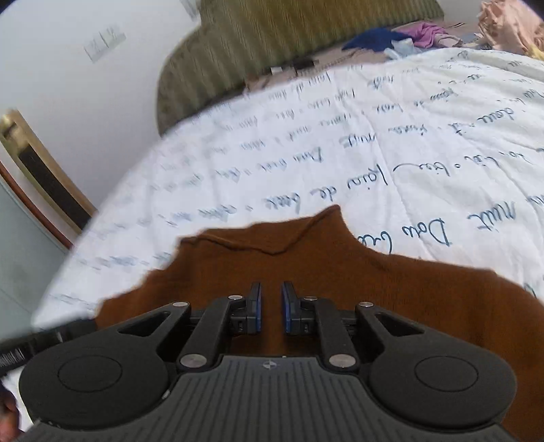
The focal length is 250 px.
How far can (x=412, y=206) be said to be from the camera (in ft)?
0.570

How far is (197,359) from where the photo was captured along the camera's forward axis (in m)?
0.057

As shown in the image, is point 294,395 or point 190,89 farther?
point 190,89

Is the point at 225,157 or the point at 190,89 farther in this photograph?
the point at 190,89

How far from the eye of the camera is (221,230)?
234 millimetres

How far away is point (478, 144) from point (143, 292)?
360 millimetres

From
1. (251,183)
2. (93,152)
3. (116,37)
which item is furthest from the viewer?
(93,152)

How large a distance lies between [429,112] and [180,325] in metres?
0.321

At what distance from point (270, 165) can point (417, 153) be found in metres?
0.169

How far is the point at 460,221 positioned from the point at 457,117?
158 mm

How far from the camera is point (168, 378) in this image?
4.8cm

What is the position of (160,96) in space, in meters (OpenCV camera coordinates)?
(-0.451, -0.544, 0.878)

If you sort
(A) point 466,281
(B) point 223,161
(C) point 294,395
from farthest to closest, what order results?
1. (B) point 223,161
2. (A) point 466,281
3. (C) point 294,395

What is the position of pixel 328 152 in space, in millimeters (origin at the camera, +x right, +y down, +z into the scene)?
(65, -83, 265)

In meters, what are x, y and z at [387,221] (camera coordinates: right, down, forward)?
(0.089, -0.005, 0.176)

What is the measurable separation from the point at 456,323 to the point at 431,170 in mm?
140

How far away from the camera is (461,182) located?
16.4 cm

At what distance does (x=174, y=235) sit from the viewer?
0.276 meters

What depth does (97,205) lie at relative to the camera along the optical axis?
99.9 cm

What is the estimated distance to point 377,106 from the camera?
28.5 centimetres

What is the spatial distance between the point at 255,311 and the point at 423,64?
0.472m

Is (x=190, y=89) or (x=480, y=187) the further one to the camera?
(x=190, y=89)

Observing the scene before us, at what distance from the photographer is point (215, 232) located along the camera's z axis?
0.232m
